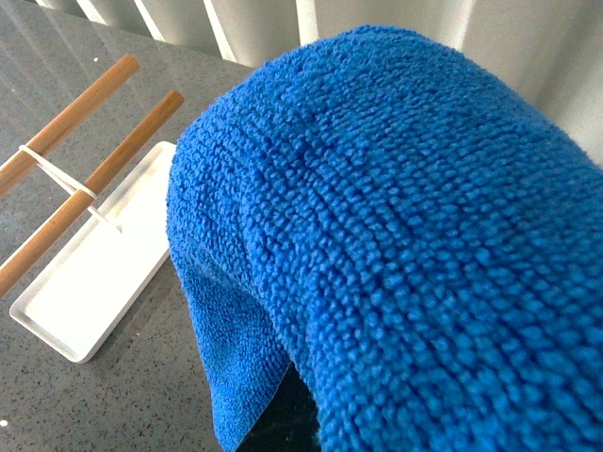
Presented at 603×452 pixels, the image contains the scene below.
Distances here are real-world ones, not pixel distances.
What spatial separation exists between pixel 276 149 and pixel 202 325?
0.067m

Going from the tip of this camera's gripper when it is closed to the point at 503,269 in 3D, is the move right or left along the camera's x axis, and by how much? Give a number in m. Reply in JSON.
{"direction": "right", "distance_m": 0.022}

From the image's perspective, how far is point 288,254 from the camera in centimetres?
6.5

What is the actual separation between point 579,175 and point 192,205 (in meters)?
0.074

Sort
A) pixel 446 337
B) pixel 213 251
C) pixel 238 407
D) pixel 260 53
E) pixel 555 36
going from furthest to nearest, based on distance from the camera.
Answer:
pixel 260 53 > pixel 555 36 > pixel 238 407 > pixel 213 251 > pixel 446 337

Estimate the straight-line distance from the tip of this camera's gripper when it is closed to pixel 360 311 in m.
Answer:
0.043

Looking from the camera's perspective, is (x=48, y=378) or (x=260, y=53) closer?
(x=48, y=378)

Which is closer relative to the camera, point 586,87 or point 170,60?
point 586,87

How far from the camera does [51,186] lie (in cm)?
45.1

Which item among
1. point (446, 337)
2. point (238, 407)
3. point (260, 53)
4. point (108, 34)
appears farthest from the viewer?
point (108, 34)

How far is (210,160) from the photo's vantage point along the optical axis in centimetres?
7.7

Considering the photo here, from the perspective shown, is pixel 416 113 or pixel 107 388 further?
pixel 107 388

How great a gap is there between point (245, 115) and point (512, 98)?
0.181 ft

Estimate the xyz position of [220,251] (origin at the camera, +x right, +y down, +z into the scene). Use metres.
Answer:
(-0.016, 0.004, 0.076)

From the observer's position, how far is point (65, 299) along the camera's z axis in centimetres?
36.7

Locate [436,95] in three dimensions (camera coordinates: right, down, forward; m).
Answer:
(0.025, -0.025, 0.070)

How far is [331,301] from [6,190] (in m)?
0.305

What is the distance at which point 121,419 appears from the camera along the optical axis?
30.7cm

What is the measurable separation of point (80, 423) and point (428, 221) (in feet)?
1.186

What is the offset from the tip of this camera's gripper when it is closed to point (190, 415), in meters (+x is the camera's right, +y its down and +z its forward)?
(-0.098, 0.127, 0.201)

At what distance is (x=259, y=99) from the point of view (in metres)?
0.075

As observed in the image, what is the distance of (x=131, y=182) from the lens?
17.09 inches

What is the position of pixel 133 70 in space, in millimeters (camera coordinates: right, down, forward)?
(-149, -142, 329)

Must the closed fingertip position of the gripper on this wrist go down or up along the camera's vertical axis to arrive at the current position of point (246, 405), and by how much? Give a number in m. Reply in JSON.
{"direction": "down", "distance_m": 0.027}

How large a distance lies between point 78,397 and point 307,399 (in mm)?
341

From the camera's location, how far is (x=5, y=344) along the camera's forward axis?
35.5cm

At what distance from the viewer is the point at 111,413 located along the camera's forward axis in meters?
0.310
